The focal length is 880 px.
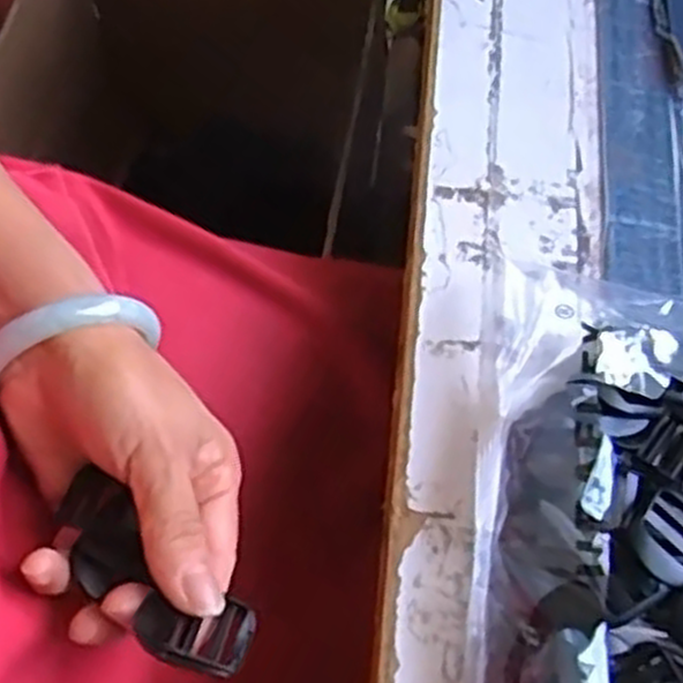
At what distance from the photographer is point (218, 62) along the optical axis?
1043 millimetres

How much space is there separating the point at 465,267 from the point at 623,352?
8.7cm

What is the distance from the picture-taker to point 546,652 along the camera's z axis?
315mm

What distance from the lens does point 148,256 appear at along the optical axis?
0.449 m

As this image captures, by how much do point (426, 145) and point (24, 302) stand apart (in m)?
0.199

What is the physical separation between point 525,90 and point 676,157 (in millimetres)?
85

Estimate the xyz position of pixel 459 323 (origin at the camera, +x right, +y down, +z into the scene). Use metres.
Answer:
(0.053, -0.009, 0.391)

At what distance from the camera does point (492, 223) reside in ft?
1.354

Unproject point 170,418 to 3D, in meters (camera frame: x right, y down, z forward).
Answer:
(-0.062, 0.027, 0.331)

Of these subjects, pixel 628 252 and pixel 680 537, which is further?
pixel 628 252

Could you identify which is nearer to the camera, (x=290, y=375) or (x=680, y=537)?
(x=680, y=537)

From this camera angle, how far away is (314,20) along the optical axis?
37.52 inches

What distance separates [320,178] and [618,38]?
0.687 meters

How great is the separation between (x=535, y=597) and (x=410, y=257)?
15.8 cm

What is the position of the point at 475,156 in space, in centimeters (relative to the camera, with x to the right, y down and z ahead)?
(6.7, -9.2, 42.4)

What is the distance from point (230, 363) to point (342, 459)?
7.3cm

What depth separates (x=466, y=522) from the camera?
35.9 cm

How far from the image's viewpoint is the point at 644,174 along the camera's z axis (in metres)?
0.429

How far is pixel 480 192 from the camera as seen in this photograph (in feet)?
1.373

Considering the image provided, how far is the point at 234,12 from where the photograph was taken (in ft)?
3.233

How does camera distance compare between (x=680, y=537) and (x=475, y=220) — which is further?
(x=475, y=220)
